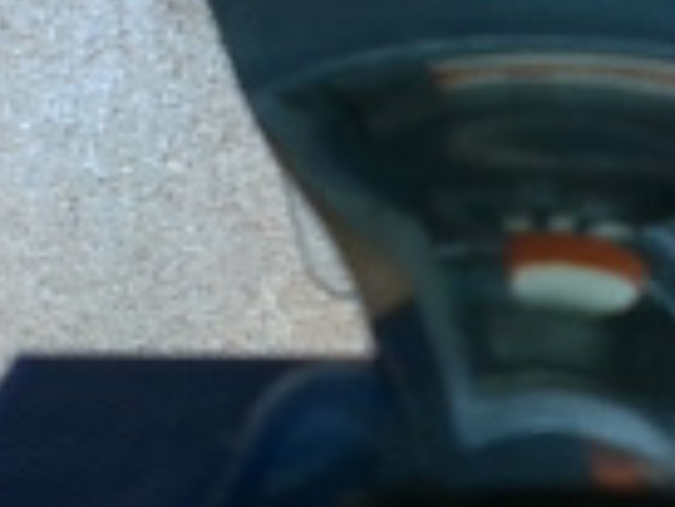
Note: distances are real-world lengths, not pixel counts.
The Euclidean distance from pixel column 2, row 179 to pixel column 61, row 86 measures 0.02m.
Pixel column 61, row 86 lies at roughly 0.27m from the camera.
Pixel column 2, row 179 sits 0.28m from the camera.
